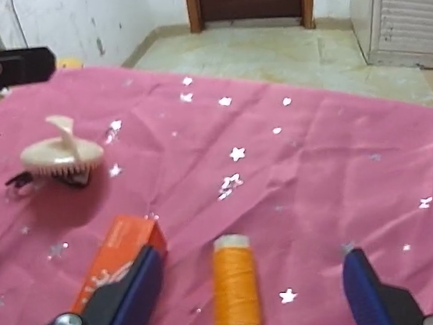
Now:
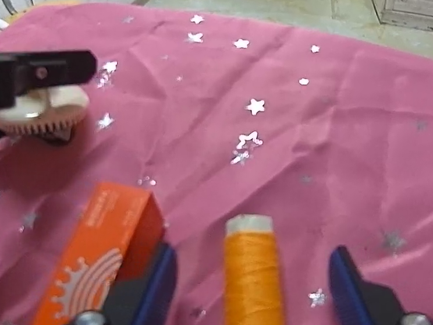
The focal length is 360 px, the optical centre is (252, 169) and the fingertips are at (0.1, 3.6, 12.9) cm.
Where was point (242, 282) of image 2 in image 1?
[226, 282]
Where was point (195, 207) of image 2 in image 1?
[191, 234]
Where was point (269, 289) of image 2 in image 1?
[247, 287]
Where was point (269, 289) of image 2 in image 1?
[246, 286]
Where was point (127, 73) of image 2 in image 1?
[130, 130]
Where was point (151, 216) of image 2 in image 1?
[156, 238]
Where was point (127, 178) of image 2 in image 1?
[136, 214]
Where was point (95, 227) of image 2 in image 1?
[114, 248]
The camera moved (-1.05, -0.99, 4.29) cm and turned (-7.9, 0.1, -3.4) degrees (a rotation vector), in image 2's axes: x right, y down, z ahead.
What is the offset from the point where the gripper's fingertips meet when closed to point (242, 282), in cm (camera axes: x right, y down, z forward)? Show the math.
Match in image 1: (226, 282)
Lens distortion: small
With the camera's turn undone = (226, 282) rotated by (7.9, -0.1, 3.4) degrees = (221, 228)
Disparity in y = 228 - 282 = -54 px
Pixels from centre = 228 - 169 = 59 px
Depth = (focal length × move down - pixels from centre × move ahead) / disparity = (360 × (-0.99) - 59 × 4.29) / (-54) = (-356.4 - 253.11) / (-54) = -609.51 / (-54) = 11.3 cm
Right of the camera ≈ -0.3 cm
Down from the camera ≈ 3.7 cm
Offset = (right, down, depth) - fingertips = (-0.3, 3.7, 11.3) - (0.1, 3.6, 12.9) = (-0.4, 0.1, -1.6) cm
Between the fingers? yes
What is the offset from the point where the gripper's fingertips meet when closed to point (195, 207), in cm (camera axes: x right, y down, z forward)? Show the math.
Match in image 1: (191, 234)
Lens distortion: small
With the camera's turn undone = (191, 234) rotated by (7.9, -0.1, 3.4) degrees = (189, 180)
Disparity in y = 180 - 207 = -27 px
Pixels from centre = 180 - 169 = 11 px
Depth = (focal length × move down - pixels from centre × move ahead) / disparity = (360 × (-0.99) - 11 × 4.29) / (-27) = (-356.4 - 47.19) / (-27) = -403.59 / (-27) = 14.9 cm
Right of the camera = (x - centre x) × depth / focal length = (195 - 252) × 14.9 / 360 = -2.4 cm
Down from the camera = (y - centre y) × depth / focal length = (207 - 169) × 14.9 / 360 = 1.6 cm
Offset = (right, down, depth) - fingertips = (-2.4, 1.6, 14.9) - (0.1, 3.6, 12.9) = (-2.5, -2.0, 2.0) cm
Between the fingers? no
